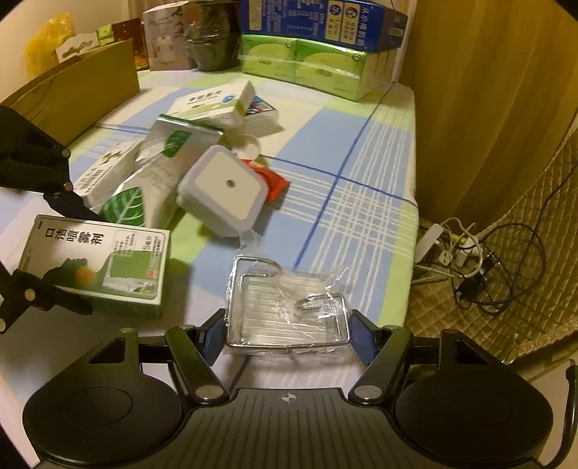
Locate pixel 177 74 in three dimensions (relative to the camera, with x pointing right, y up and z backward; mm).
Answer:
(-262, 416, -502)

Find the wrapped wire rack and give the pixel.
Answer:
[289,310]

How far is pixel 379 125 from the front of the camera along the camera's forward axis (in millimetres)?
367

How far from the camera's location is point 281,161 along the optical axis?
29.3 centimetres

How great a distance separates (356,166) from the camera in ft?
0.972

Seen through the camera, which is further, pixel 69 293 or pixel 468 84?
pixel 468 84

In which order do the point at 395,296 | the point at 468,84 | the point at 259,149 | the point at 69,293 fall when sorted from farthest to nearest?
the point at 468,84, the point at 259,149, the point at 395,296, the point at 69,293

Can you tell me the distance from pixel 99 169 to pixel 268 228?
0.620 feet

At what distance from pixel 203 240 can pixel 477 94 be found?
27.04 inches

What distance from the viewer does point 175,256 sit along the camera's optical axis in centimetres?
20.8

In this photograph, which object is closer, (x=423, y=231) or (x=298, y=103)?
(x=298, y=103)

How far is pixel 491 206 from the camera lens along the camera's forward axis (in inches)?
26.03

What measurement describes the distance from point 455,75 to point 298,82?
0.386 m

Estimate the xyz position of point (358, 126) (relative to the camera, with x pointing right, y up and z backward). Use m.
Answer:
(0.103, 0.181, -0.357)

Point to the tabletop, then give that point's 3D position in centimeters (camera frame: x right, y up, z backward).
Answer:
(361, 202), at (7.3, 4.7, -25.9)

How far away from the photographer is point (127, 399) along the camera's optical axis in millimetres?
48

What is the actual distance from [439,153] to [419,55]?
0.279 meters

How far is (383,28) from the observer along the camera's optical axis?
306 millimetres

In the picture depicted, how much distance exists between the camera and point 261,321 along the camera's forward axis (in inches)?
5.42
